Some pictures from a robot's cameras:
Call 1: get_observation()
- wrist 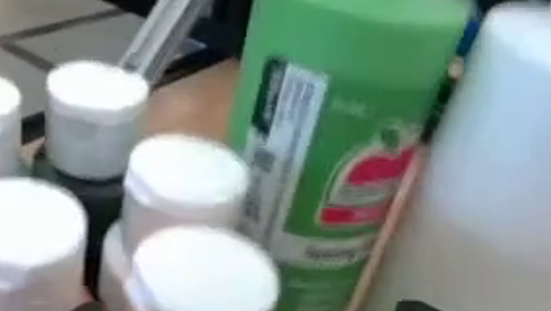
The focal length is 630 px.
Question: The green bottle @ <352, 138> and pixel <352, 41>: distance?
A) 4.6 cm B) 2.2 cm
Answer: B

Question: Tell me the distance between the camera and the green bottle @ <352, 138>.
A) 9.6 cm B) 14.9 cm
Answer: B

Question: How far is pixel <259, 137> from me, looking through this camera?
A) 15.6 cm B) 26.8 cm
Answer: A

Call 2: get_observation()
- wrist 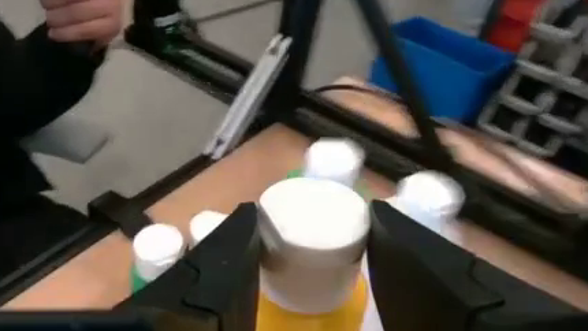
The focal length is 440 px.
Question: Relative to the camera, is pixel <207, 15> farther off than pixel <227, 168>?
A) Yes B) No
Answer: A

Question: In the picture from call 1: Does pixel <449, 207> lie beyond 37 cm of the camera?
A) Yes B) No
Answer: B

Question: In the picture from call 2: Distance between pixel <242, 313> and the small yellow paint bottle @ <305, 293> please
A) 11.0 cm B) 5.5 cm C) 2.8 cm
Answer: C

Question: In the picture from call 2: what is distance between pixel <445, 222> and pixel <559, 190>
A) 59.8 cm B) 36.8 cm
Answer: B

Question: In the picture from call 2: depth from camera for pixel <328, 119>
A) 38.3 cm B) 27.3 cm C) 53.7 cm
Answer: C

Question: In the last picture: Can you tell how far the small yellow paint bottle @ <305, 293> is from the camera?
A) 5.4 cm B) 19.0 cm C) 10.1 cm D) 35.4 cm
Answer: C

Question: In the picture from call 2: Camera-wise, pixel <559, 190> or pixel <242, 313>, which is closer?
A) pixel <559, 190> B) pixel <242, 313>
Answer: B

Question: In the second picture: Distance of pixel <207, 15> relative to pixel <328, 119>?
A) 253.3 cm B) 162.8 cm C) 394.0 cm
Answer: A

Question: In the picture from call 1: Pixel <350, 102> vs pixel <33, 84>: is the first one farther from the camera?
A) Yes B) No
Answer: B

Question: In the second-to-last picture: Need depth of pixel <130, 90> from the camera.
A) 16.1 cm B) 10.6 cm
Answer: A

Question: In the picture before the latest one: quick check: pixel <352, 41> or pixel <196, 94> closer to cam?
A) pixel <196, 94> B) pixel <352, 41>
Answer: B

